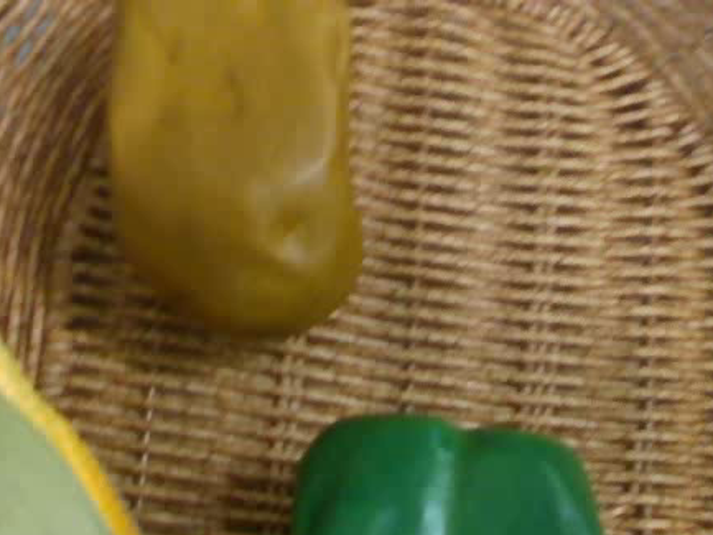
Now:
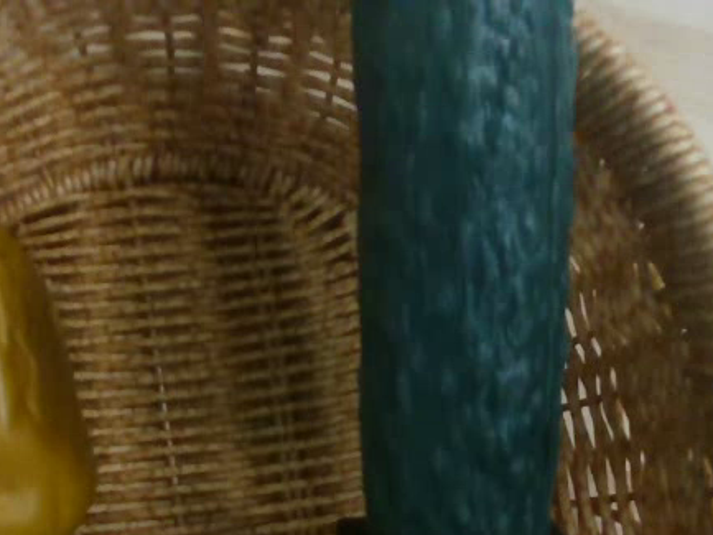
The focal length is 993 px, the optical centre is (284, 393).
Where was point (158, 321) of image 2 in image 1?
[434, 140]
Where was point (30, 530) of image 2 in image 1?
[313, 285]
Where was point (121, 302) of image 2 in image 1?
[397, 111]
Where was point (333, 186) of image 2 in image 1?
[644, 48]
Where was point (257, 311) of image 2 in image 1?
[539, 154]
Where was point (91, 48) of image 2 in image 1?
out of view
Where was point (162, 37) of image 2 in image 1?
out of view
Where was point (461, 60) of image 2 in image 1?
out of view
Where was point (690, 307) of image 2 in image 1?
out of view
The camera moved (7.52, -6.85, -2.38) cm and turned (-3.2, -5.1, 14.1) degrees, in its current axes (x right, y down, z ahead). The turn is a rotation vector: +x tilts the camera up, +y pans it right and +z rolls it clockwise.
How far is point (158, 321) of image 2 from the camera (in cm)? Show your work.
In image 1: (434, 140)
Lens distortion: small
Without the rotation = (434, 140) rotated by (3.2, 5.1, -14.1) degrees = (453, 35)
Shift in x = 453 - 158 = 295 px
Pixels from centre = 453 - 284 = 169 px
Depth = (focal length * move right - pixels from centre * move ahead) / shift = (993 * 7.52 - 169 * (-2.38)) / 295 = (7467.36 - (-402.22)) / 295 = 7869.58 / 295 = 26.7 cm
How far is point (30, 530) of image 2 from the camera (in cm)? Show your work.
In image 1: (313, 285)
Lens distortion: small
Without the rotation = (313, 285) rotated by (3.2, 5.1, -14.1) degrees = (367, 213)
Shift in x = 367 - 30 = 337 px
Pixels from centre = 367 - 284 = 83 px
Depth = (focal length * move right - pixels from centre * move ahead) / shift = (993 * 7.52 - 83 * (-2.38)) / 337 = (7467.36 - (-197.54)) / 337 = 7664.9 / 337 = 22.7 cm
